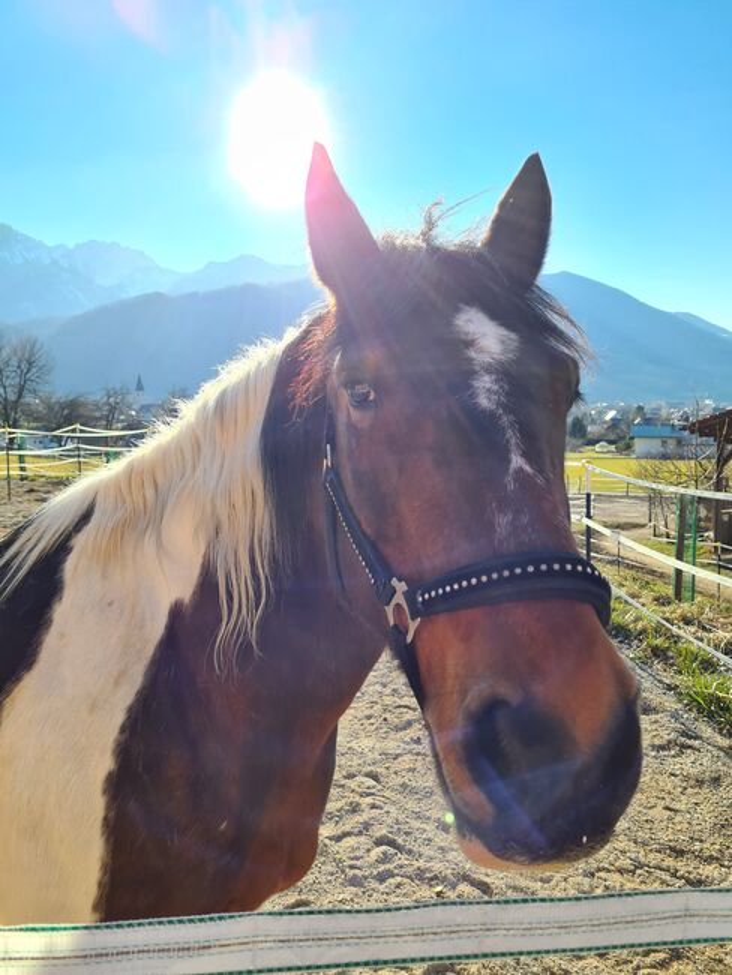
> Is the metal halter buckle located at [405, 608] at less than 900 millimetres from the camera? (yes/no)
yes
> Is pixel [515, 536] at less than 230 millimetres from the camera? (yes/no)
no
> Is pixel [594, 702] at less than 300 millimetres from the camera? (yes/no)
no
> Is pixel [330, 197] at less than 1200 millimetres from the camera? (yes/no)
yes
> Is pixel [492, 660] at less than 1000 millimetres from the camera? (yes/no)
yes
